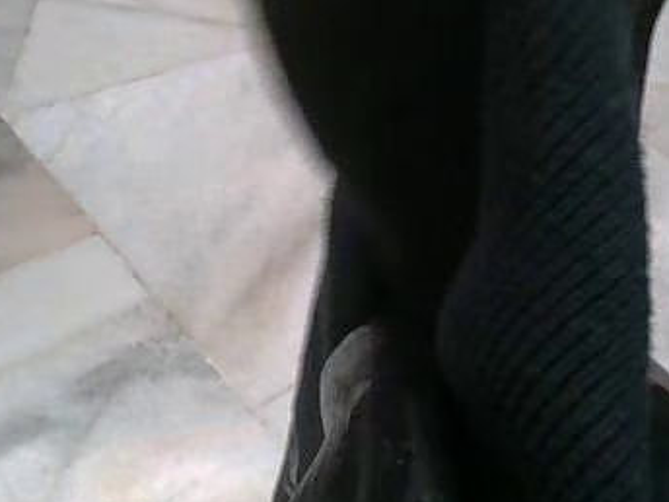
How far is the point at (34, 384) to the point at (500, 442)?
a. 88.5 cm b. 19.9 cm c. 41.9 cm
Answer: a.
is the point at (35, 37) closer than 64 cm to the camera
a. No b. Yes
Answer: a.
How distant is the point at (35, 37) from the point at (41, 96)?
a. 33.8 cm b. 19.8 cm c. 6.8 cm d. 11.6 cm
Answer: d.
